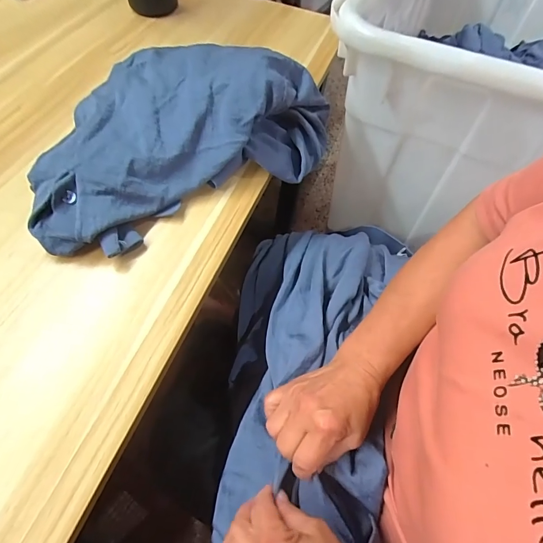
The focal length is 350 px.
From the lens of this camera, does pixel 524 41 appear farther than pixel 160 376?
Yes

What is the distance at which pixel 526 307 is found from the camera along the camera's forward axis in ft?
0.611

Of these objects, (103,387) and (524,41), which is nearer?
(103,387)

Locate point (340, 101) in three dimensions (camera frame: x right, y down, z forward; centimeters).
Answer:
(32.0, -78.6, 162.5)

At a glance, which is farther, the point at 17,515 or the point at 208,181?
the point at 208,181

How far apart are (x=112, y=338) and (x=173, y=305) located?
0.199ft

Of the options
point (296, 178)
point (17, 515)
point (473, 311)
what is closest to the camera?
point (473, 311)

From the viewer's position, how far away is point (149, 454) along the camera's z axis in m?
0.375

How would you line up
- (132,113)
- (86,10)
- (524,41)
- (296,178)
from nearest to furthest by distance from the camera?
(132,113) < (296,178) < (86,10) < (524,41)

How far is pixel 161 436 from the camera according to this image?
15.40 inches

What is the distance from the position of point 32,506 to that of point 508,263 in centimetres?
35.4

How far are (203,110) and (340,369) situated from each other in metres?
0.306

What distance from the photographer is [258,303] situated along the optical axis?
467 mm

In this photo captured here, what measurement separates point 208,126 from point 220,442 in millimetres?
350

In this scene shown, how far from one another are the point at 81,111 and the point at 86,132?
54mm

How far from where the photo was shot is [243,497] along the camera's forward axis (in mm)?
330

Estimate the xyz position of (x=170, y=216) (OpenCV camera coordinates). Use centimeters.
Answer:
(-11.1, -6.0, 38.3)

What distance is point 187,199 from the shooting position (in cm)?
39.4

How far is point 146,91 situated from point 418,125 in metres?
0.391

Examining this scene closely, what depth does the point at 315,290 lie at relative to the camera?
0.403 meters

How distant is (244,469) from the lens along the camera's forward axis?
345 millimetres

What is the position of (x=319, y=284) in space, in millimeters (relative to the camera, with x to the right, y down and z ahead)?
(56, 15, 406)

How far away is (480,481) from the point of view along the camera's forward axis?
0.170 metres
